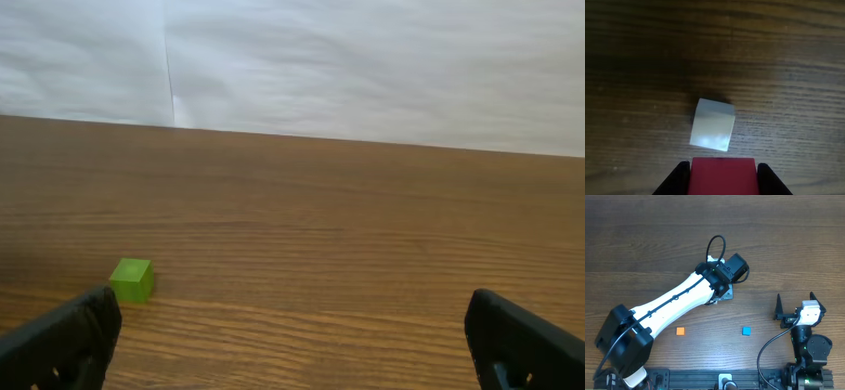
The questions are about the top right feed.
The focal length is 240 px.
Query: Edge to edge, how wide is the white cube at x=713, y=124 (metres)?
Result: 0.027
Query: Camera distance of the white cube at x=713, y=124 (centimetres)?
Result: 16.1
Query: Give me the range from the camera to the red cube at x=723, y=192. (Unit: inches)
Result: 3.1
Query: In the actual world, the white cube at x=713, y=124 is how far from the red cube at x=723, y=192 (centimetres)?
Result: 8.2
